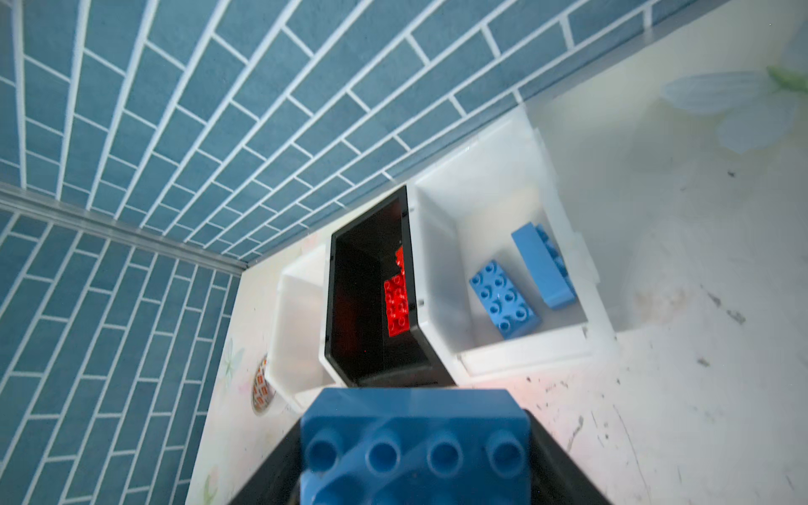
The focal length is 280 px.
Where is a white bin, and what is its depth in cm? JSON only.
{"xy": [486, 190], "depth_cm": 29.4}
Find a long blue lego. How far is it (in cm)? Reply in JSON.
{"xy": [537, 249], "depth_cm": 22.8}
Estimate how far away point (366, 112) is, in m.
0.36
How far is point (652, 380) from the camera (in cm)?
19.0
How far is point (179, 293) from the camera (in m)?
0.68
